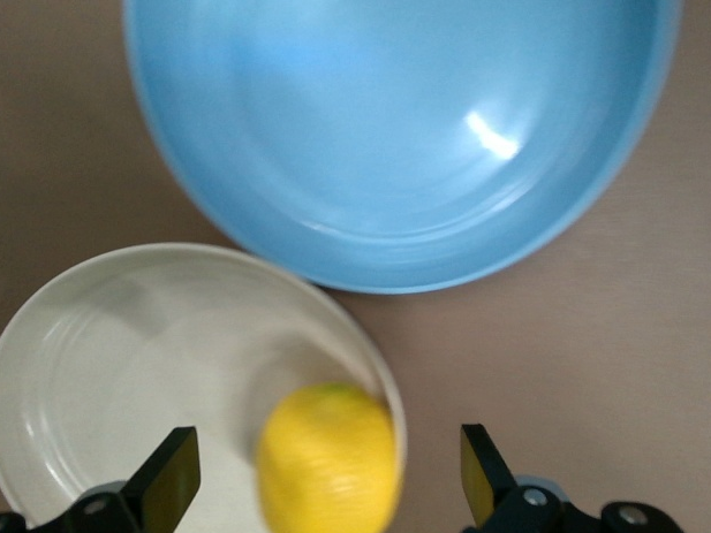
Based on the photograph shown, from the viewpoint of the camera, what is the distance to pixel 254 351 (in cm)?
21.2

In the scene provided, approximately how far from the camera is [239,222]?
18.0 cm

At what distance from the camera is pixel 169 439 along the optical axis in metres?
0.136

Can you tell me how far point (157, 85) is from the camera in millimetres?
179

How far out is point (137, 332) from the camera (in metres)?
0.214

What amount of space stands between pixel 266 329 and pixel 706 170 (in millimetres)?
202

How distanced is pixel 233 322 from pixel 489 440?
0.414 ft

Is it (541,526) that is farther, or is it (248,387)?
(248,387)

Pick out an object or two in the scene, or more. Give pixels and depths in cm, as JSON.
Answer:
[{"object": "beige plate", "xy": [92, 336], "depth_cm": 21.4}, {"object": "lemon", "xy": [330, 461], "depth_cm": 16.9}]

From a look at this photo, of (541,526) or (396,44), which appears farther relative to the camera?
(396,44)

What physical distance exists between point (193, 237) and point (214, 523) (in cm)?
15.4

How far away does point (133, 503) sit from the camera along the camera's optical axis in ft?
0.365

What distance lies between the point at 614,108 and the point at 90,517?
206 mm

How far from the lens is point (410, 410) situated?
21.7 cm

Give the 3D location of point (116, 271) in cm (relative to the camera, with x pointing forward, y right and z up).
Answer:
(20.0, -10.7, -0.2)

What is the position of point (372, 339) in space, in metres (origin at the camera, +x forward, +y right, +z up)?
(0.209, 0.008, -0.034)

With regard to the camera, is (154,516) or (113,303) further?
(113,303)

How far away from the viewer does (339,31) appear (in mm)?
180
